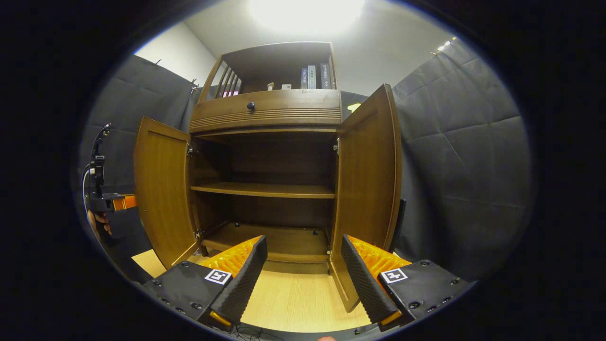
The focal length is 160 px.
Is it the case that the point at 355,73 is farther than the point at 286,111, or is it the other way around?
the point at 355,73

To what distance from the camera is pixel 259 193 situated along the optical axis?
44.0cm

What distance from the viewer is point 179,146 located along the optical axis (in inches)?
15.45

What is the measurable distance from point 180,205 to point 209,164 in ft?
0.825

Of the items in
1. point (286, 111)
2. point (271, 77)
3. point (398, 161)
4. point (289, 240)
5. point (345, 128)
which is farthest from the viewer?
point (271, 77)

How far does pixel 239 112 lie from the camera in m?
0.434

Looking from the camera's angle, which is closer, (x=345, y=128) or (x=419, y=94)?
(x=345, y=128)

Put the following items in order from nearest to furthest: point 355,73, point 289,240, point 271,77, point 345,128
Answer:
point 345,128 → point 289,240 → point 271,77 → point 355,73

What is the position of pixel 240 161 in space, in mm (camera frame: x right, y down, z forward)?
(-336, -75, 755)

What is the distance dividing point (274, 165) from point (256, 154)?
4.54 inches

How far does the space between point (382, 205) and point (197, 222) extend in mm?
634

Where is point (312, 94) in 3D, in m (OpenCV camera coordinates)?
(0.027, -0.294, 0.432)

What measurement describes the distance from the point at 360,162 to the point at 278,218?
2.173 feet

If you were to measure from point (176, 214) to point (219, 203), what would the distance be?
0.951ft

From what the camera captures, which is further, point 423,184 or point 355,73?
point 355,73

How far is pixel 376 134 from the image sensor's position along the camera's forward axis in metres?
0.202

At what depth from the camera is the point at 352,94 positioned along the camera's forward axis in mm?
1270

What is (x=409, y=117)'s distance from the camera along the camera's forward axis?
802 mm

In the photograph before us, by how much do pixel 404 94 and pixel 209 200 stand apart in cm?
147.1

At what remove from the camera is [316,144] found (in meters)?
0.756

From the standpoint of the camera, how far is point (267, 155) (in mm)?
749

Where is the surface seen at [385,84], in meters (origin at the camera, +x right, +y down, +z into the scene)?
(0.114, -0.142, 0.154)

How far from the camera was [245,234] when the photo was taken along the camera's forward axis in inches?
24.76
